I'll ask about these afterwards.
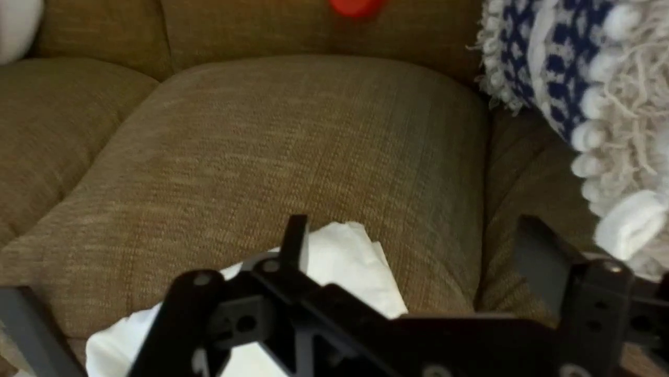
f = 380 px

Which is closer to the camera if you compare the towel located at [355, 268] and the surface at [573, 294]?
The surface at [573, 294].
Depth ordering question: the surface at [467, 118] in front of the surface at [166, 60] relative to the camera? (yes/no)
Yes.
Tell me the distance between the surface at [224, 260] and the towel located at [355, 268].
About 129 mm.
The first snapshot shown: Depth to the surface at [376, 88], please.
About 462 mm.
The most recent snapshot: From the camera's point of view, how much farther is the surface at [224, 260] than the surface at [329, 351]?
About 255 mm.
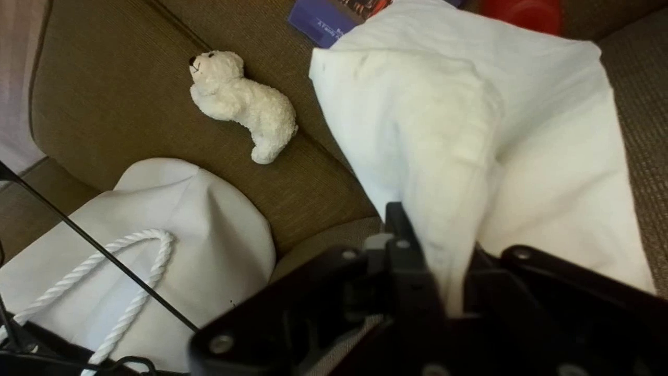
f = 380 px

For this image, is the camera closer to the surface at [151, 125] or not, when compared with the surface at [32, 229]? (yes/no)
Yes.
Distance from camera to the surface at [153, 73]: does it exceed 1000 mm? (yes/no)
No.
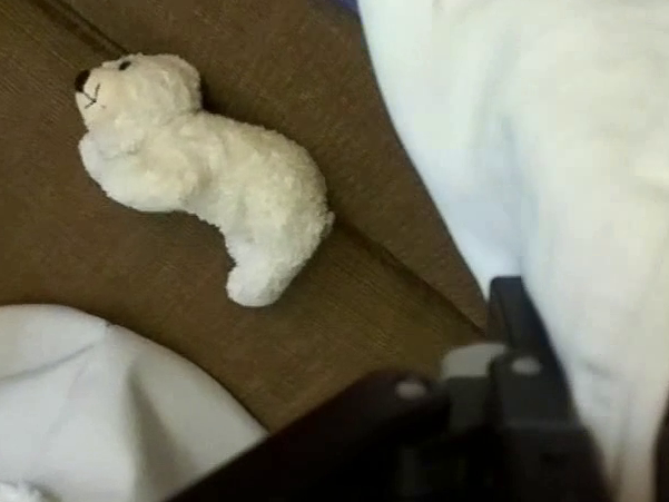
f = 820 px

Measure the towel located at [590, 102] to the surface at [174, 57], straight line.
About 407 mm.
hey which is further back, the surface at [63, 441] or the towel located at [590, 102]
The surface at [63, 441].
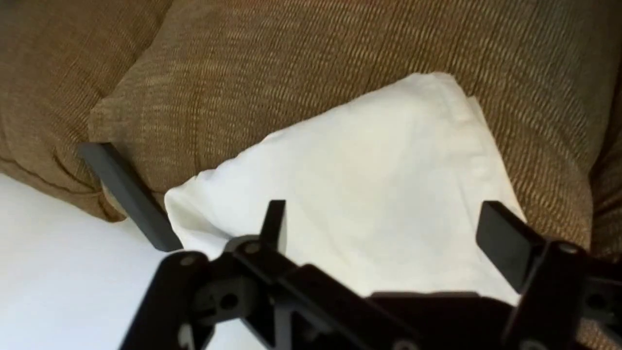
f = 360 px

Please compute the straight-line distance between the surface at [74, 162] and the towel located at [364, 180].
About 411 mm.
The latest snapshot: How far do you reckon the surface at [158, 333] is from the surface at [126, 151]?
About 371 mm.
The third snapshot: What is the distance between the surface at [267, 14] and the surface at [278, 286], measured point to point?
About 174 mm.
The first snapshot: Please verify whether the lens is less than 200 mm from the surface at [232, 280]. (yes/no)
Yes.
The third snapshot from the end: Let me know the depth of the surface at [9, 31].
About 1376 mm.
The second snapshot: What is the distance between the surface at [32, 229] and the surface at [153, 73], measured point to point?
About 509 mm.
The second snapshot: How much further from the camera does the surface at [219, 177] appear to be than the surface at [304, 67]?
About 167 mm.
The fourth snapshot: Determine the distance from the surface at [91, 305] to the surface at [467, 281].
About 542 mm.
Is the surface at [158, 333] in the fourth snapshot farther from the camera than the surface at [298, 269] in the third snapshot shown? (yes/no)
No.
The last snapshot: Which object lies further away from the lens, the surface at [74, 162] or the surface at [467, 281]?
The surface at [74, 162].
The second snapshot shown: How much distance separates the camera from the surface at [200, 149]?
About 680 mm.
